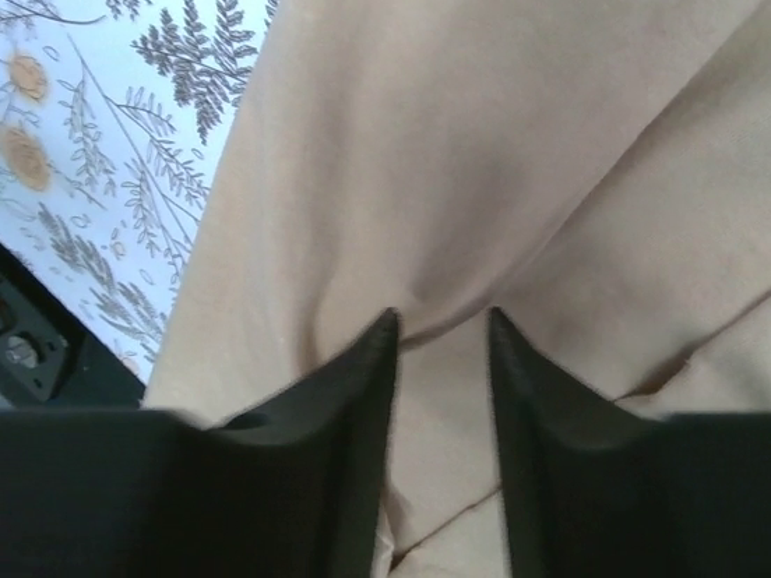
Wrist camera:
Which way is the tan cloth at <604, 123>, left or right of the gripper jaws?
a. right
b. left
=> a
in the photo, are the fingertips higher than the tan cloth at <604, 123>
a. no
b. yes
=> a
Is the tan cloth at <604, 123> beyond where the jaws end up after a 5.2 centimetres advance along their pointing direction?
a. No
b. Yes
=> a
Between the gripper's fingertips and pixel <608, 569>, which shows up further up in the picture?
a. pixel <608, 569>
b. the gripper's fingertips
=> b
